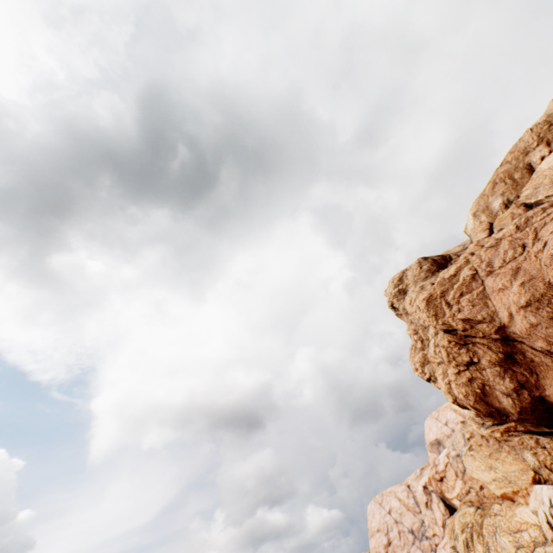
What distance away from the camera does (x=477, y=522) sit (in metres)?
60.6

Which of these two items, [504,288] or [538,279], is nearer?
[538,279]

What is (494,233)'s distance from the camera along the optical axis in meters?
27.3

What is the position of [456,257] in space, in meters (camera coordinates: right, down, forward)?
(22.36, -2.41, 34.31)

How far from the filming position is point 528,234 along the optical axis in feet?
63.1

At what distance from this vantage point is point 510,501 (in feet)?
192

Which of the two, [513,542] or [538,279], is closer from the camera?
[538,279]

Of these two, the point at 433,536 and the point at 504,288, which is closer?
the point at 504,288

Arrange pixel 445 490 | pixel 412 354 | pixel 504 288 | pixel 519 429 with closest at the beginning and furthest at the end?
pixel 504 288 < pixel 412 354 < pixel 519 429 < pixel 445 490

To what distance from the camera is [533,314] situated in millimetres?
17797

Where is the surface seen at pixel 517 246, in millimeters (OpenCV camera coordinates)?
(17474, -2165, 20078)

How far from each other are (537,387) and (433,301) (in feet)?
27.9

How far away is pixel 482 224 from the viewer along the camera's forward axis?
3088 cm

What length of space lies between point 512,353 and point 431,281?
606 inches

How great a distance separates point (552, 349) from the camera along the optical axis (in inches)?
687

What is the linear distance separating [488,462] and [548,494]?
14310mm

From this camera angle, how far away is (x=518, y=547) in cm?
5172

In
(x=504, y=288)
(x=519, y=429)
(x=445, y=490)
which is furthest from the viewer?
(x=445, y=490)

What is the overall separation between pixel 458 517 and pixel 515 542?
506 inches

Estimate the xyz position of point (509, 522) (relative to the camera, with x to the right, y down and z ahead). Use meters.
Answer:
(46.79, 49.40, 55.56)

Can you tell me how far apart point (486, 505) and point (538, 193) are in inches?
3066

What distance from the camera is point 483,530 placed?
58125 millimetres

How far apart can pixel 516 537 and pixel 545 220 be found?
228ft
